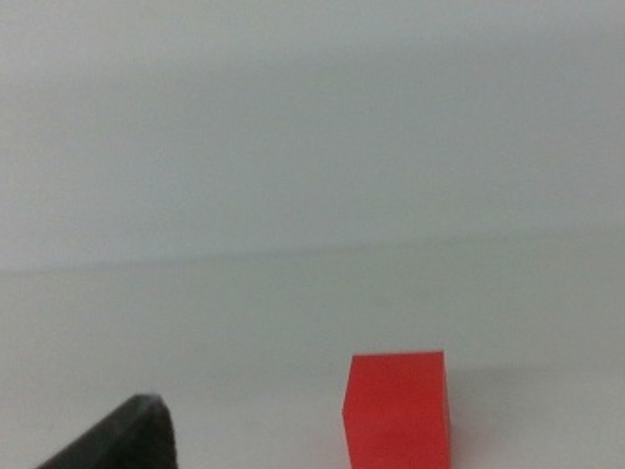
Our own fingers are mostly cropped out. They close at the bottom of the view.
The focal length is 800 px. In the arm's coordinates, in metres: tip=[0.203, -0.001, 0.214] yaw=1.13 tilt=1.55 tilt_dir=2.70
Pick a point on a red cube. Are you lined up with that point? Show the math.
Red cube: pixel (395, 420)
Where the gripper would land if it went straight down: below the picture
Offset right in the picture: about -0.013 m
Offset up in the picture: about 0.226 m
Picture right, in the arm's axes = (cos(yaw), sin(yaw)) = (cos(1.13), sin(1.13)) = (0.427, 0.904)
Picture up, in the arm's axes = (-sin(yaw), cos(yaw)) = (-0.904, 0.427)
Move = offset right * picture right + offset up * picture up = -0.013 * (0.427, 0.904) + 0.226 * (-0.904, 0.427) = (-0.210, 0.085) m
Target = tip + move = (0.203, -0.001) + (-0.210, 0.085) = (-0.007, 0.084) m
Distance to move = sqrt((-0.210)^2 + 0.085^2) = 0.227 m
Lined up (within 0.02 m)? 0.227 >= 0.02, so no
